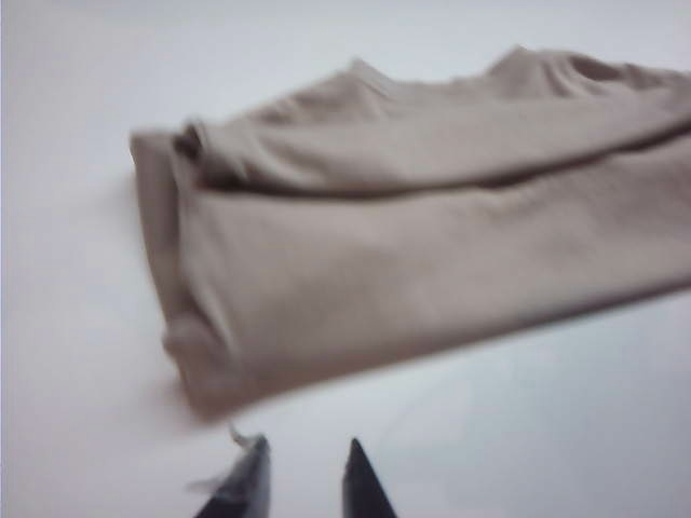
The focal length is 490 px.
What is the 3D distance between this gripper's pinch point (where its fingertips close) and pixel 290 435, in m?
0.181

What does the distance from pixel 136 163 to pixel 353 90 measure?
0.170m

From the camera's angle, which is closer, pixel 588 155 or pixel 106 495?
pixel 106 495

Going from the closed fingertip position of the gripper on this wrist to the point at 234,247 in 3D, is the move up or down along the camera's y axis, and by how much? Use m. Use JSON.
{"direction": "up", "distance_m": 0.045}

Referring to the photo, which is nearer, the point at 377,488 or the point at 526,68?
the point at 377,488

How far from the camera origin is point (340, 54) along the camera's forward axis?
40.9 centimetres

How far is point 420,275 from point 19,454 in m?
0.229

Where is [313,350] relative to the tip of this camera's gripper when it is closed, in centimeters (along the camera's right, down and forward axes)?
(-1.3, 1.0, 16.9)

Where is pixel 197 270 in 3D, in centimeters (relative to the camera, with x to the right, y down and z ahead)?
(-7.9, 0.5, 24.6)

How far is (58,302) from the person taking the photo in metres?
0.273

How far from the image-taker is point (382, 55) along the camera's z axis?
41.9 centimetres

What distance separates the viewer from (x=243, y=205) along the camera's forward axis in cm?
27.0

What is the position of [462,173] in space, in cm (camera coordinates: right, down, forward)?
(7.5, -6.1, 34.3)

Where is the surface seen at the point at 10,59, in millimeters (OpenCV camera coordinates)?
(-242, -141, 343)

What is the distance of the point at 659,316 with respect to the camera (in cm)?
34.9

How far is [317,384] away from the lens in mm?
280

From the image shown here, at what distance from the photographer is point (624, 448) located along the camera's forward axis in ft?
0.976

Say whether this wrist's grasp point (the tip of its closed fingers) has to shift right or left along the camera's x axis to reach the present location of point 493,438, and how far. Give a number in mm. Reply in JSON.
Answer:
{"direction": "right", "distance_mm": 90}

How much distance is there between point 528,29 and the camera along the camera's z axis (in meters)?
0.476

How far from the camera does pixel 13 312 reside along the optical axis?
26.6 cm

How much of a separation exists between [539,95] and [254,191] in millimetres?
278

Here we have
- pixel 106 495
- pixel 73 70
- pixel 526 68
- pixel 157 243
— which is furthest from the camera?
pixel 526 68

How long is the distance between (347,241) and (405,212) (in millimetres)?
52

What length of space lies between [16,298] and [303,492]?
7.40 inches

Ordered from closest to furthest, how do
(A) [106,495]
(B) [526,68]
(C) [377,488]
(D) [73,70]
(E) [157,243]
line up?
(C) [377,488], (A) [106,495], (E) [157,243], (D) [73,70], (B) [526,68]

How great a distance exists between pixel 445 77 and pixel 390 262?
210 mm

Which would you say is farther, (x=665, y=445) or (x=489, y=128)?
(x=489, y=128)
